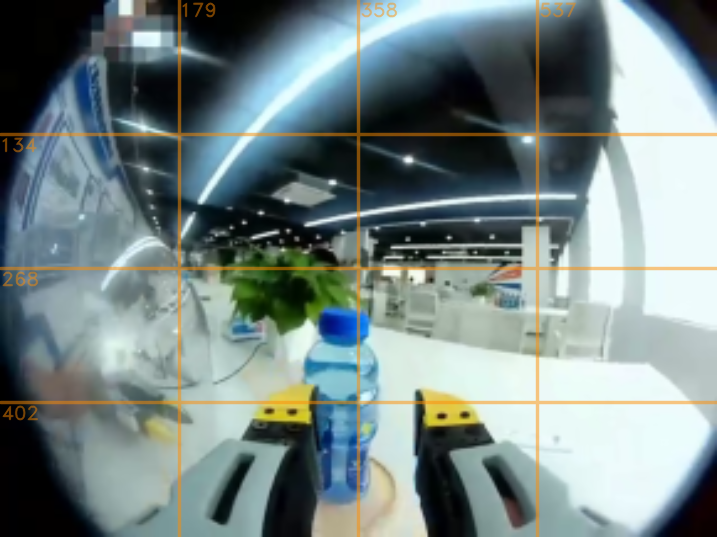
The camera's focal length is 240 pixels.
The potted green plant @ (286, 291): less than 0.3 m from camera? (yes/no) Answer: No.
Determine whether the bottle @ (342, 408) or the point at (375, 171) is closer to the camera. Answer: bottle @ (342, 408)
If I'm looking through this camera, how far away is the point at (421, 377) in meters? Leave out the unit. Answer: 0.57
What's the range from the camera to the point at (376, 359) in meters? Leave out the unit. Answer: 0.71
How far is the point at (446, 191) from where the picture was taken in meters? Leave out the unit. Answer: 3.69
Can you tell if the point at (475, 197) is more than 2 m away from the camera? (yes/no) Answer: Yes.
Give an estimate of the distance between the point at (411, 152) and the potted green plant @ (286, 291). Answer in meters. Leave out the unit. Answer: 2.96
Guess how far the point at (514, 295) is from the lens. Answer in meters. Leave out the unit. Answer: 2.69
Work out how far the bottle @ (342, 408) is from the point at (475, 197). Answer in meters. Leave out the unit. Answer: 4.19
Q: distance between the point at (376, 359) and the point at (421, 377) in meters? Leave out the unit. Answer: 0.18
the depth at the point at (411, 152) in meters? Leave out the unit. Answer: 2.86
